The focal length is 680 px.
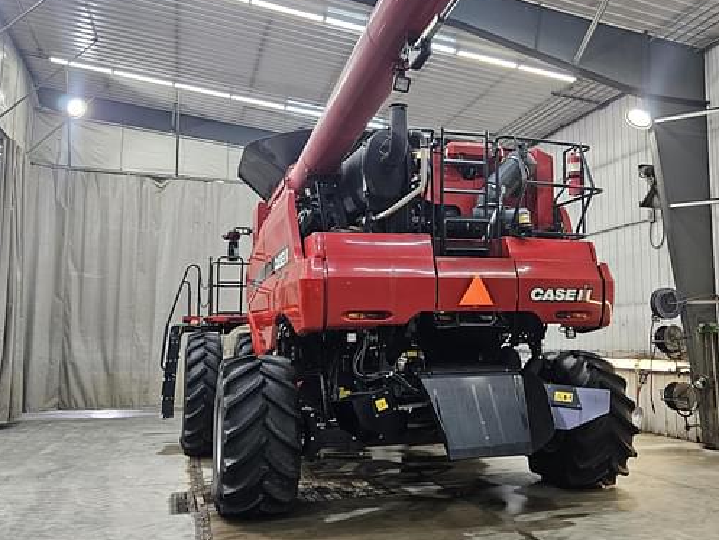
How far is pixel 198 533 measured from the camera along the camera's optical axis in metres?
4.35

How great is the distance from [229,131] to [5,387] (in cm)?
637

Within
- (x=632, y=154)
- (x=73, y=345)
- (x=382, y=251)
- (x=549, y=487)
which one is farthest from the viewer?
(x=73, y=345)

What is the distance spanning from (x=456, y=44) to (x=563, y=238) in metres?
4.65

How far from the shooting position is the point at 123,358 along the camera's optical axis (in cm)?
1228

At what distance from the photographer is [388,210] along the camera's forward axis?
15.6ft

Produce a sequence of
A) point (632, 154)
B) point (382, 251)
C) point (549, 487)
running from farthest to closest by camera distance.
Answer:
1. point (632, 154)
2. point (549, 487)
3. point (382, 251)

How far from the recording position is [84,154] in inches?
512

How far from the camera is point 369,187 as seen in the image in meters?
4.80

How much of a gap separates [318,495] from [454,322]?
1796 mm

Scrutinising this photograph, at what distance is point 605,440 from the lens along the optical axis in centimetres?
509

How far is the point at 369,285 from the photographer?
171 inches

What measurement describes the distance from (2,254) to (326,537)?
7.99m

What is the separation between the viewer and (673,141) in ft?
27.1

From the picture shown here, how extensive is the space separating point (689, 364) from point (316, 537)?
19.5 ft

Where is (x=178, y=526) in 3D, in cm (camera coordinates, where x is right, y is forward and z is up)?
(-118, 456, -167)

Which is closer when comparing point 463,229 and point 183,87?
point 463,229

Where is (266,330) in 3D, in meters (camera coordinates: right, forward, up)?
(-0.80, 5.98, -0.52)

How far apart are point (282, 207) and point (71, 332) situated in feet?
26.7

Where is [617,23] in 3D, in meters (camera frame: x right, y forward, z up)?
(3.17, 8.24, 3.02)

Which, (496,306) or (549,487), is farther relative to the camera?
(549,487)

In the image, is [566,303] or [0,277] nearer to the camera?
[566,303]

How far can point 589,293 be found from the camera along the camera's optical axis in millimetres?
4799
